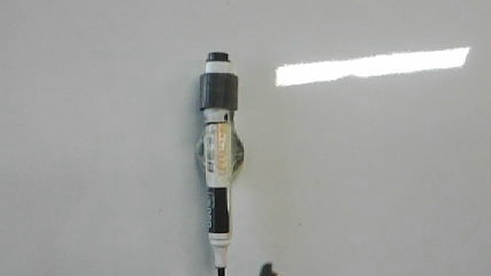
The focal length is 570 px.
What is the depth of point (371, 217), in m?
0.374
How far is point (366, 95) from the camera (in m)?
0.362
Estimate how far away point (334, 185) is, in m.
0.371
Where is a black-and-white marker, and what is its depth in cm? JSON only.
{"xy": [218, 81], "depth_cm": 33.5}
